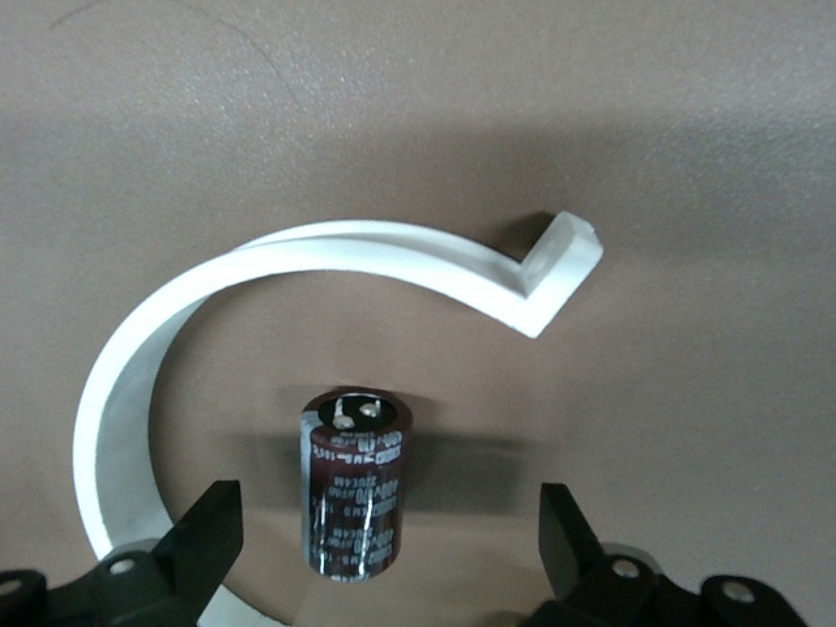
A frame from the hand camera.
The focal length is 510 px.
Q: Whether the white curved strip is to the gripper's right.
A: no
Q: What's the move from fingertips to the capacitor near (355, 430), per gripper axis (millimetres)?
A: Roughly 7mm to the left, 36mm up and 31mm back.
